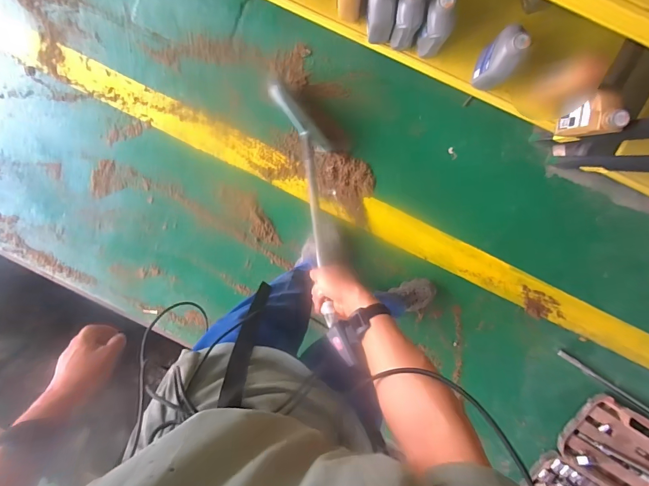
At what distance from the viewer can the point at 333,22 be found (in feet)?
3.194

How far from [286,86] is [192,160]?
1.420 feet

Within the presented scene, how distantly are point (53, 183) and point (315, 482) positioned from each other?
59.50 inches

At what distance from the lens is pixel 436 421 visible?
0.387 metres

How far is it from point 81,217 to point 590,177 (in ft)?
6.073

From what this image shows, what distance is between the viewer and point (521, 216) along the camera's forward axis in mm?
1306

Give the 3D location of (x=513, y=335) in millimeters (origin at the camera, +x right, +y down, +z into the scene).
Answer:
(710, 343, 1344)

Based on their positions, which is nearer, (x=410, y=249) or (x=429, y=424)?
(x=429, y=424)

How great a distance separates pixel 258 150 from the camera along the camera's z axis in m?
1.259

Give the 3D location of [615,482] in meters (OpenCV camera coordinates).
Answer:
(1.105, 0.901, 1.392)

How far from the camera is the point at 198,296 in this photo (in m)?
1.405

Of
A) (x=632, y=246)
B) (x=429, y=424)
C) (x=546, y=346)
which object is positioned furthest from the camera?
(x=546, y=346)

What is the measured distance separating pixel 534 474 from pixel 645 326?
70.8 centimetres

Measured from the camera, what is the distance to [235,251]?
1.348 meters

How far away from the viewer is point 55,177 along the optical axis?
4.317ft

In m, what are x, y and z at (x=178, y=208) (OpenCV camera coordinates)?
(-0.549, -0.135, 1.321)

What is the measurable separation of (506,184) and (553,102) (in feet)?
1.318

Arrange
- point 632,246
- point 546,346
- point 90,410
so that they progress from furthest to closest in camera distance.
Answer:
point 546,346, point 632,246, point 90,410

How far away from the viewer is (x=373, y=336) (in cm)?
50.3

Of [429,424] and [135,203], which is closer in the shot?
[429,424]

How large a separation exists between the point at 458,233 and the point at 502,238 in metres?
0.165

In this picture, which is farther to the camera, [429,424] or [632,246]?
[632,246]

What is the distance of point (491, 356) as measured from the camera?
4.487 ft
